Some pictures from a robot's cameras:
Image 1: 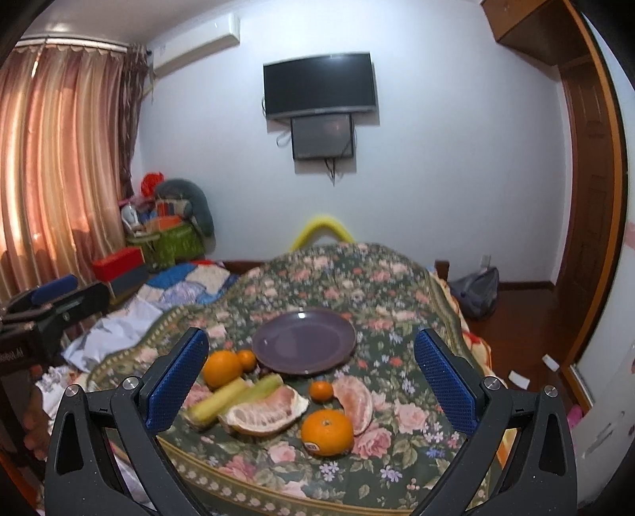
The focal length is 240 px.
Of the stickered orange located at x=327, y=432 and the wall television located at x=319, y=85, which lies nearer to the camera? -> stickered orange
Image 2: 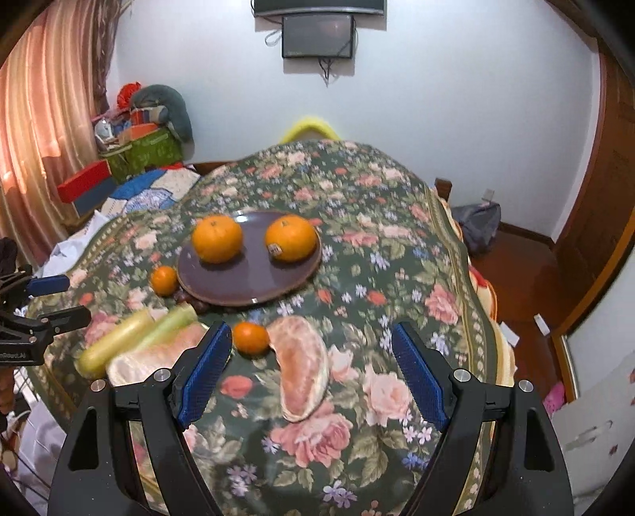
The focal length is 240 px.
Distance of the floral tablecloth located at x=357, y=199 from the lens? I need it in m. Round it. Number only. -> 0.5
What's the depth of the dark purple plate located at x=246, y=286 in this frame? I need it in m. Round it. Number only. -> 0.3
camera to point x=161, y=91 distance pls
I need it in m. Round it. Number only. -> 1.1
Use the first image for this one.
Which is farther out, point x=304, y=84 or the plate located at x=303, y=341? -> point x=304, y=84
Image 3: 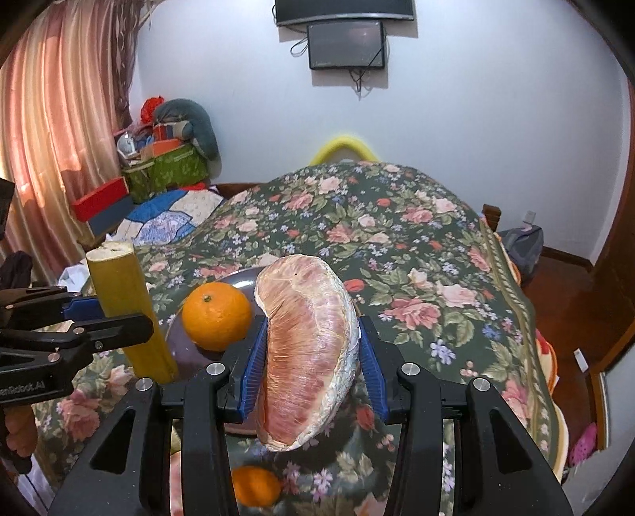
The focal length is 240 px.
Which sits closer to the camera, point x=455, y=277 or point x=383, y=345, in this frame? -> point x=383, y=345
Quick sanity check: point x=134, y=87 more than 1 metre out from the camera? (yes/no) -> Yes.
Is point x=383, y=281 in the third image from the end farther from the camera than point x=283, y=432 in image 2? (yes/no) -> Yes.
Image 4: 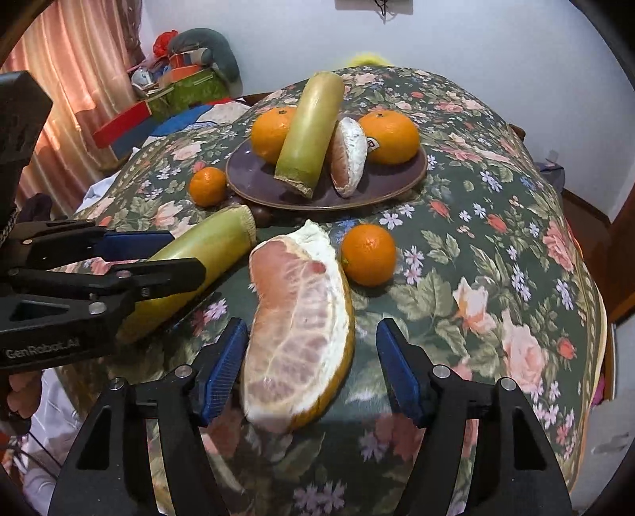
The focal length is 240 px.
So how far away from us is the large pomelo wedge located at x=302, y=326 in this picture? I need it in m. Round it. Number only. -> 0.1
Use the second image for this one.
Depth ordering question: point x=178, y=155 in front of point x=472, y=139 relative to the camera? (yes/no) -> No.
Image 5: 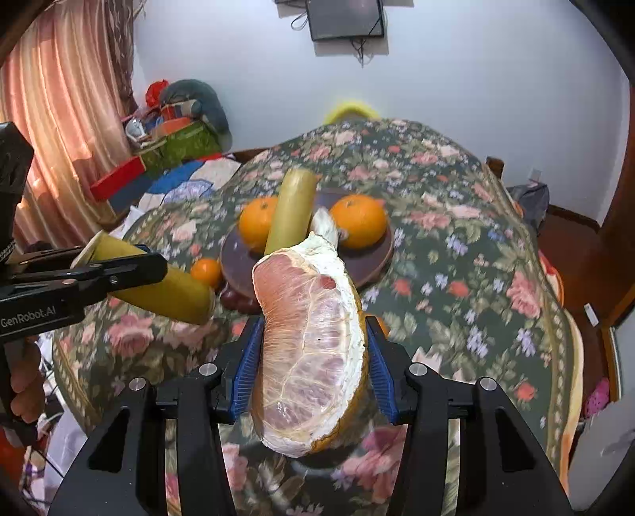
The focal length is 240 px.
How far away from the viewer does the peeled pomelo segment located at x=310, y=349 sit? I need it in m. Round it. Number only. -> 0.1
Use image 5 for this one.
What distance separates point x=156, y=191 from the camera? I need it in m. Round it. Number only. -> 0.9
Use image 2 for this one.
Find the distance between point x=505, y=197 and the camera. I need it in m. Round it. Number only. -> 1.3
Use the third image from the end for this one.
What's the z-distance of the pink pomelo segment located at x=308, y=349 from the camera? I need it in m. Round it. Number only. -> 0.1
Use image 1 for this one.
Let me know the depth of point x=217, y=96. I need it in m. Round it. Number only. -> 1.5
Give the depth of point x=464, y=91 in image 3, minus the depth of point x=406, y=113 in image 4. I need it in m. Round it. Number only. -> 0.5
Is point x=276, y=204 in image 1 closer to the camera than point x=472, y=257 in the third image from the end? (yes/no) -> No.
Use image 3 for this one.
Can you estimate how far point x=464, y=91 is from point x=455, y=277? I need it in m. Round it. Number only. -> 1.2
